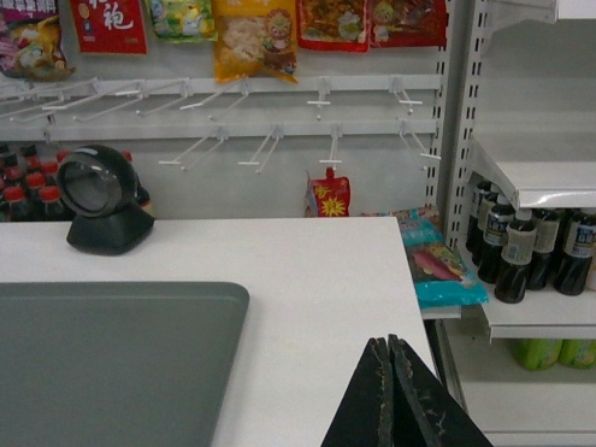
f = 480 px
est. distance the point at <124, 100> to the point at <361, 22> (m):
0.537
the point at <180, 63> depth (from camera) (m):
1.056
lens-to-point at <124, 100> distance (m):
1.102
